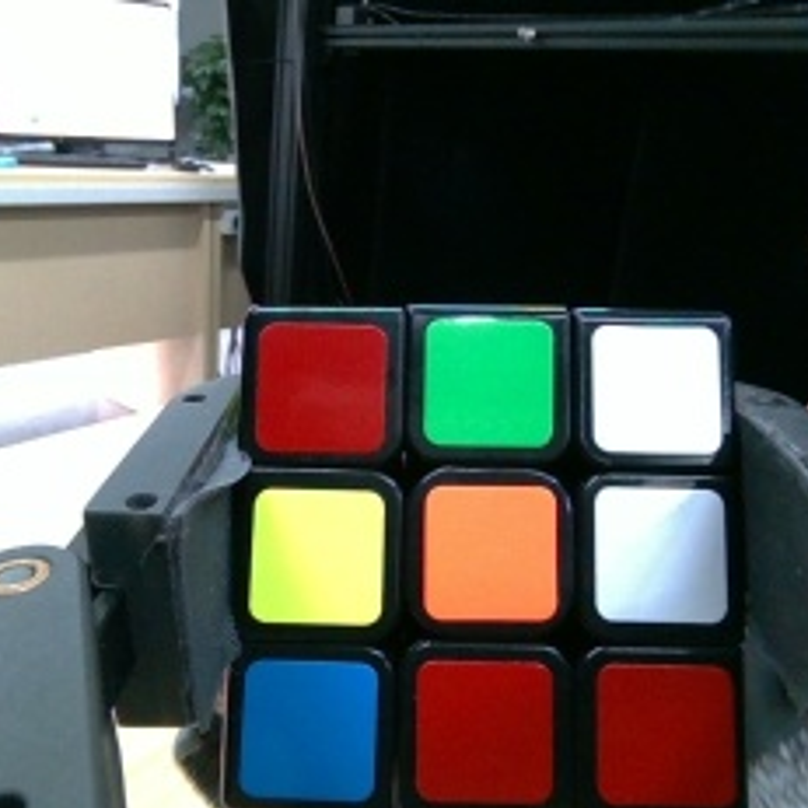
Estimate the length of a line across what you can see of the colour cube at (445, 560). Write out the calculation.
Actual size ≈ 6.0 cm
Edge pixels: (237, 556), (744, 567)
Apparent size = √((744 − 237)² + (567 − 556)²) = 507 px
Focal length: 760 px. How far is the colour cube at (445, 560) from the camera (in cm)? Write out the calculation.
Depth = focal length × actual size ÷ apparent size = 760 × 6.0 ÷ 507 = 9.0 cm
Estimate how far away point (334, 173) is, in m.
1.627
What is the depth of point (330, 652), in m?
0.091
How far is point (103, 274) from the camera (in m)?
1.785
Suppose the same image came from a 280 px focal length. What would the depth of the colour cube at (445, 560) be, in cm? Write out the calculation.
Depth = focal length × actual size ÷ apparent size = 280 × 6.0 ÷ 507 = 3.3 cm
